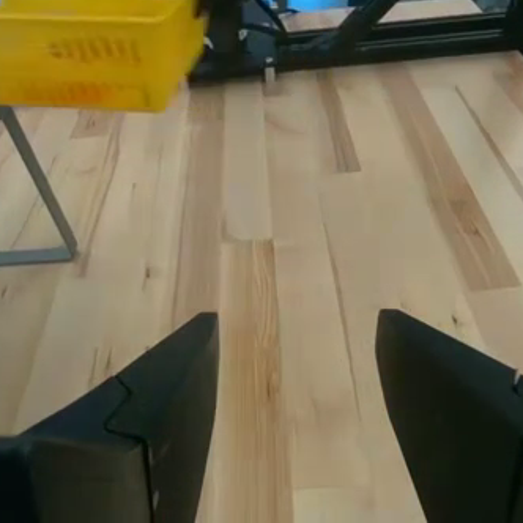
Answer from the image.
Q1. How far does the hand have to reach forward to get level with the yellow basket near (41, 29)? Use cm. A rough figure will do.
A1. 18 cm

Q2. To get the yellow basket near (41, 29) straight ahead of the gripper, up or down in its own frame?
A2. up

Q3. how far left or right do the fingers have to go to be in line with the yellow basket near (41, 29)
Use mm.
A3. 118 mm left

